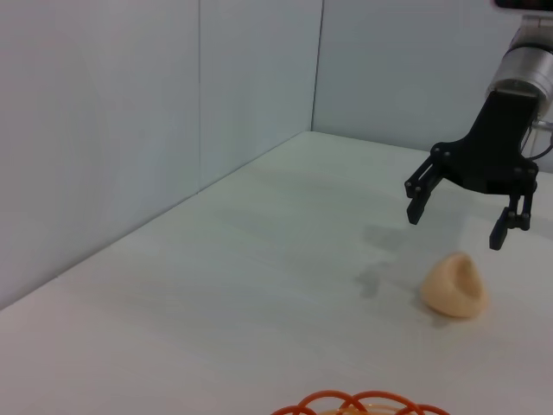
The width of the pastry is 5.5 cm.
